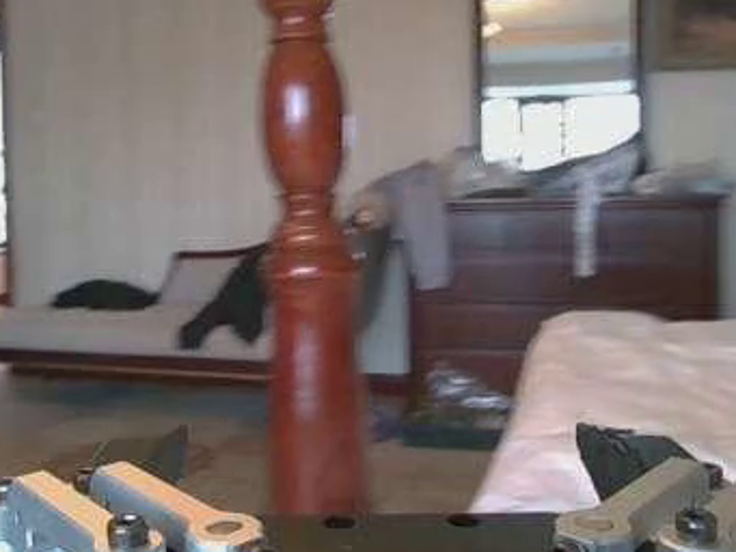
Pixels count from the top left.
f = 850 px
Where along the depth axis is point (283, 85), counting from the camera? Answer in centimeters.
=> 73.4 cm.
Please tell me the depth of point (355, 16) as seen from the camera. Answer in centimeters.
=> 378.4 cm.
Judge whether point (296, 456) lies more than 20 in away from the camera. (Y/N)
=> Y.
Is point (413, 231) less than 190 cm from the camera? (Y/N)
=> N.
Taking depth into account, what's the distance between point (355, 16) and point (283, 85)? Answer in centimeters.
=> 321.1 cm.
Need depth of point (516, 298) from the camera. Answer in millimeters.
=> 3254 mm.
